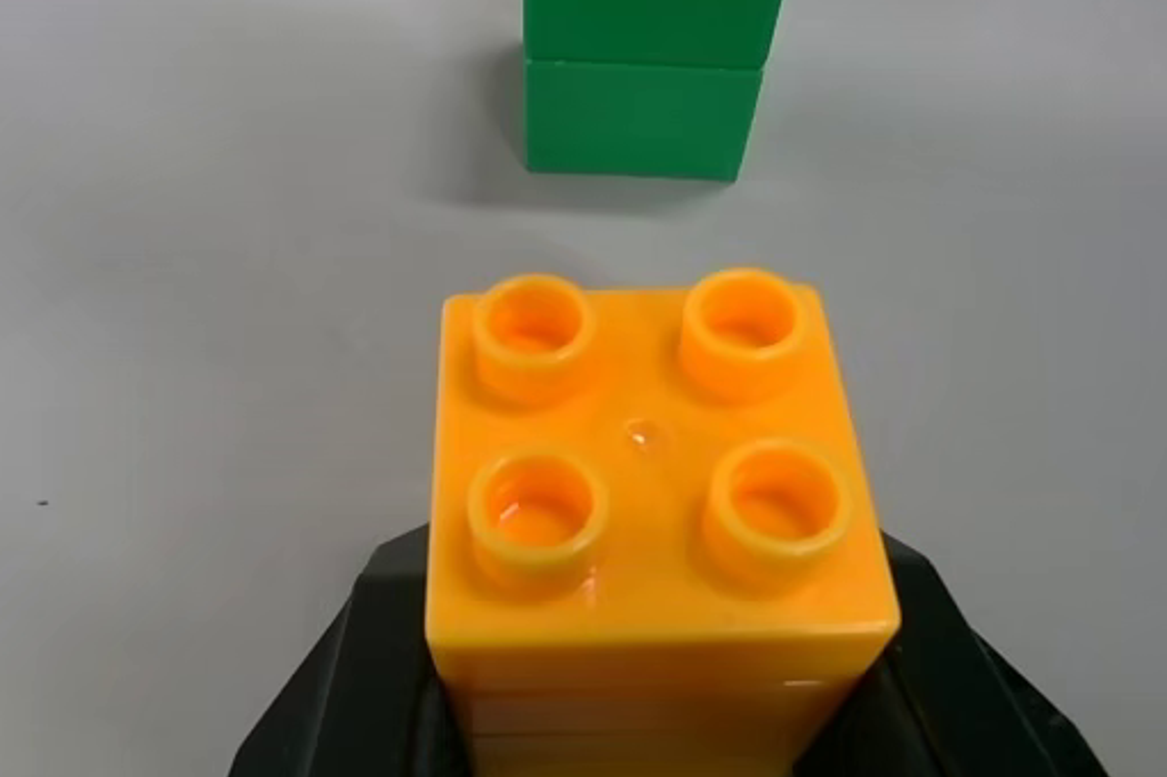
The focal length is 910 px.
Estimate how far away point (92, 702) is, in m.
0.093
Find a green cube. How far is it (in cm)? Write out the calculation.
Position in the image: (599, 119)
Endpoints: (526, 115), (750, 125)
Size in pixels = sqrt((750 - 526)**2 + (125 - 115)**2) = 224 px
Actual size ~ 3.1 cm
Distance from the camera = focal length * actual size / size in pixels = 910 * 3.1 / 224 = 12.6 cm
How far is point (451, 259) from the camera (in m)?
0.125
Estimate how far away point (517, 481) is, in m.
0.068
